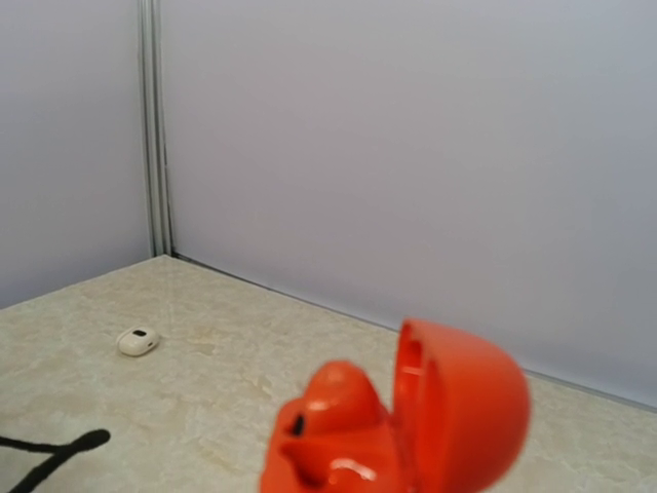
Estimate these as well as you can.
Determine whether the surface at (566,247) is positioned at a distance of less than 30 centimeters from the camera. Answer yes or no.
No
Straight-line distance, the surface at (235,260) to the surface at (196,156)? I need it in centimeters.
20.0 centimeters
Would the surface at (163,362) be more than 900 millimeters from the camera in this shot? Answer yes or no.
No
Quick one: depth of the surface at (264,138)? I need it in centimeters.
81.4 centimeters
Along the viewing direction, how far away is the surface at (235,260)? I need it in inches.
36.5 inches
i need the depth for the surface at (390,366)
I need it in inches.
24.6 inches
